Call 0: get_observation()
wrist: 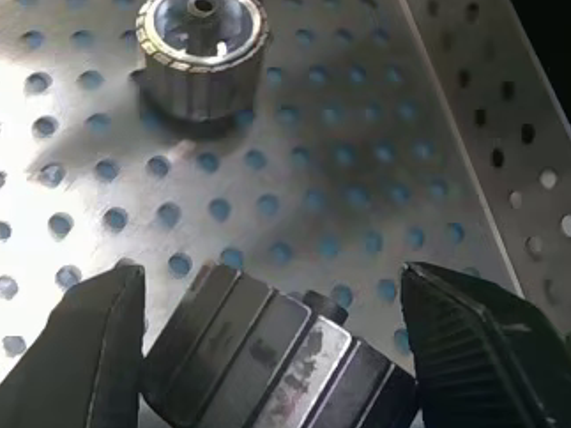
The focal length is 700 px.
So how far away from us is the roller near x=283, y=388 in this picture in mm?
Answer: 97 mm
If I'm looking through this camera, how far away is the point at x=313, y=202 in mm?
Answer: 205 mm
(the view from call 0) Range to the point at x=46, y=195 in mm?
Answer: 178 mm
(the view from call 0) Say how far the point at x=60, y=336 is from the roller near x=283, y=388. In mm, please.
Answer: 33 mm
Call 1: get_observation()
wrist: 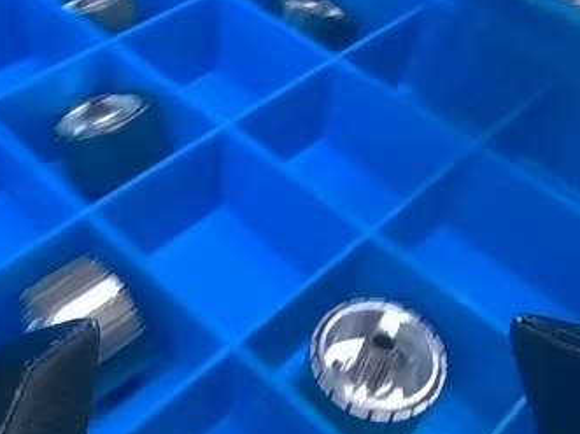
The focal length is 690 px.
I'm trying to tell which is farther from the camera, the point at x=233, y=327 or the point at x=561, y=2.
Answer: the point at x=561, y=2
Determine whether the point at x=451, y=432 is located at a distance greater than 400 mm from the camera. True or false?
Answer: false
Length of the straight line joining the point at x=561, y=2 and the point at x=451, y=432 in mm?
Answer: 147 mm
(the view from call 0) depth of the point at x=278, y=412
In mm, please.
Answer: 96 mm
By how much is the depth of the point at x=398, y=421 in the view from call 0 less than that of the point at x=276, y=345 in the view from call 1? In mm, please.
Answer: 81 mm
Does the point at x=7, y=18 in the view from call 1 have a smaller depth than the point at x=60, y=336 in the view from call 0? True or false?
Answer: false
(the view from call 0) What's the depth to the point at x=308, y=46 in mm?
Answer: 231 mm
